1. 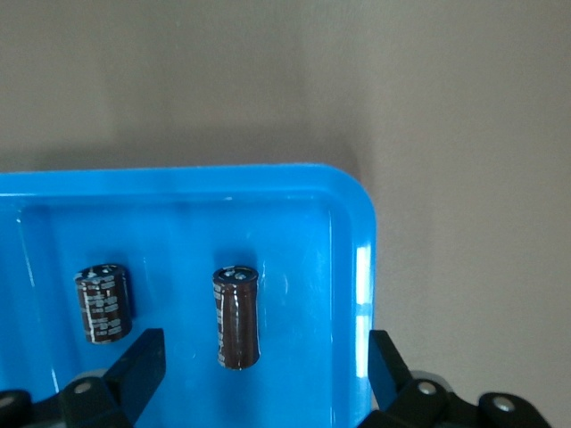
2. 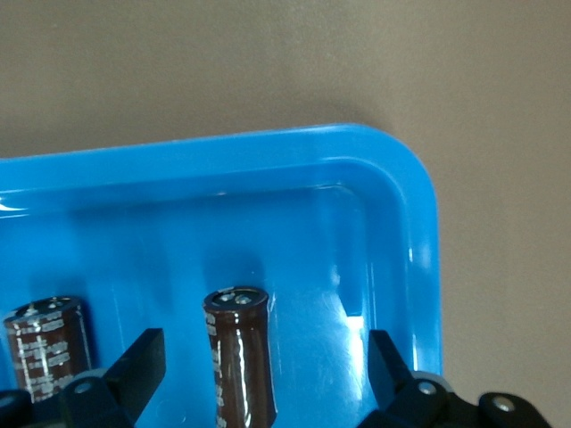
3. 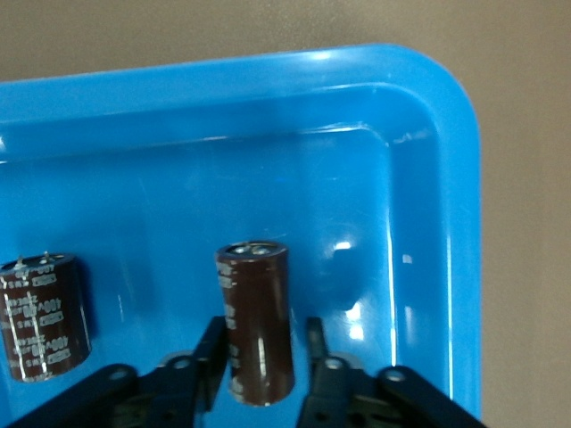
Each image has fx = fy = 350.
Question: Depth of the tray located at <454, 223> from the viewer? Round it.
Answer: 12 centimeters

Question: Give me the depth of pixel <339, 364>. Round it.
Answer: 12 centimeters

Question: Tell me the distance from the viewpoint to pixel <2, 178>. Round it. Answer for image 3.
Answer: 15 centimeters

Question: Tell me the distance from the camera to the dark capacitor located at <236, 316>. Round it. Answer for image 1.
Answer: 21 centimeters

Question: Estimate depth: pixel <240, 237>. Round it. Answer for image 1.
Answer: 23 centimeters

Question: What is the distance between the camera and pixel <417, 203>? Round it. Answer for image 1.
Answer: 22 centimeters

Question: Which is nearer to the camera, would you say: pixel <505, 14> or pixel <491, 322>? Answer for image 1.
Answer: pixel <505, 14>

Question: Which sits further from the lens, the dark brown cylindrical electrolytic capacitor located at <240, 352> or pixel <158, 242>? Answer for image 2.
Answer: pixel <158, 242>

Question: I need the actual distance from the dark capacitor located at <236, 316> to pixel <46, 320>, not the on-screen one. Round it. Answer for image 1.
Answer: 16 centimeters

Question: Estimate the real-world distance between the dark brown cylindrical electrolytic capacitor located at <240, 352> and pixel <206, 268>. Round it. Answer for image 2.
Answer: 5 centimeters

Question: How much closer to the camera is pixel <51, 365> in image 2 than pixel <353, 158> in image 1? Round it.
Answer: 6 centimeters

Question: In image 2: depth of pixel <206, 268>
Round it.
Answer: 17 centimeters

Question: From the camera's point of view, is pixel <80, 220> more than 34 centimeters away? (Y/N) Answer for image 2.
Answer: N

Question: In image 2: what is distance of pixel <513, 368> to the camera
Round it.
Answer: 17 centimeters

